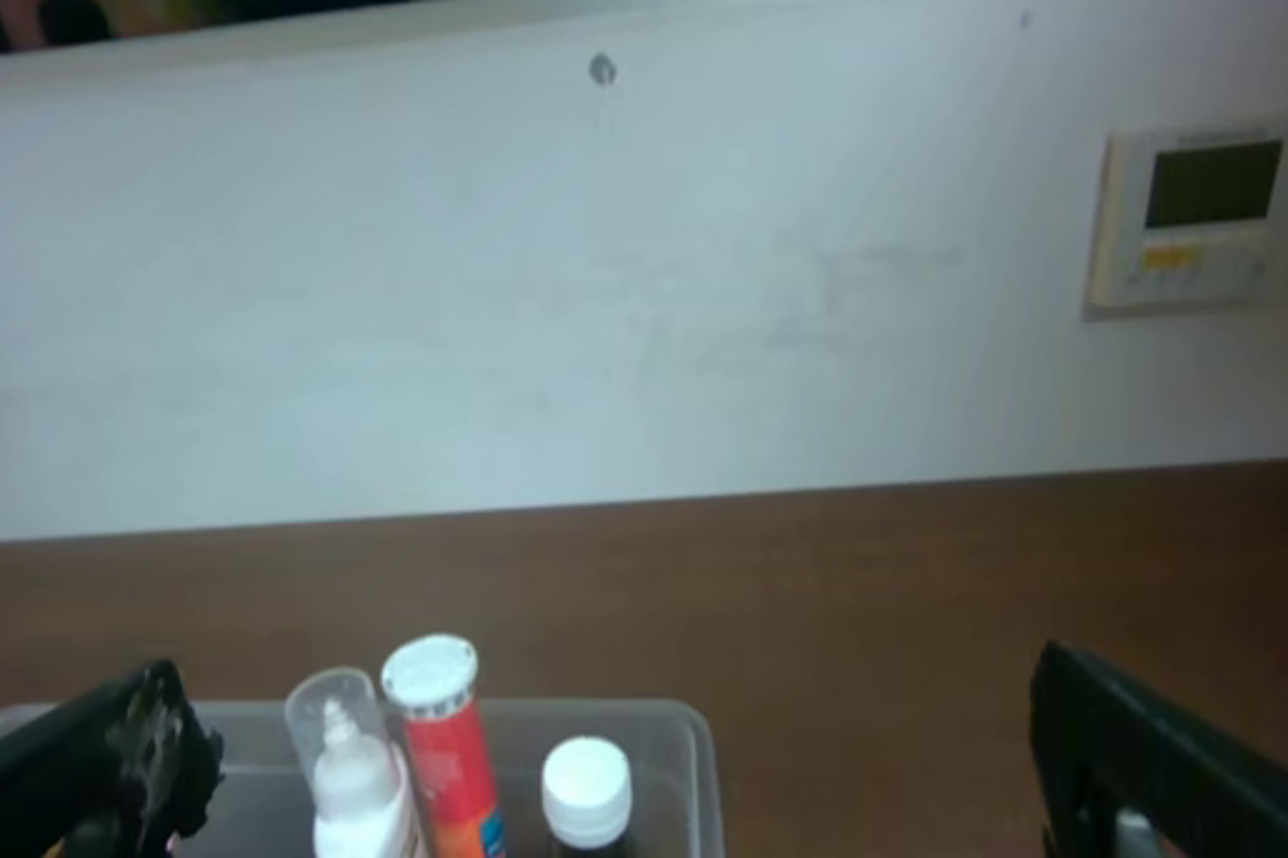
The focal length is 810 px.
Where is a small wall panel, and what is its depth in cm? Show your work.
Pixel: (1201, 213)
Edge pixels: (1196, 126), (1212, 303)
Span in the image = √((1212 − 1196)² + (303 − 126)²) = 178 px
Actual span ≈ 12.7 cm
Distance = focal length × actual span / span in the image = 810 × 12.7 / 178 = 57.8 cm
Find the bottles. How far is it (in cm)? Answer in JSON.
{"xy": [441, 746], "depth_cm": 28.4}
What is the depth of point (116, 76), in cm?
57.7
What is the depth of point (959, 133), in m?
0.550
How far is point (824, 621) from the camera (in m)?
0.506
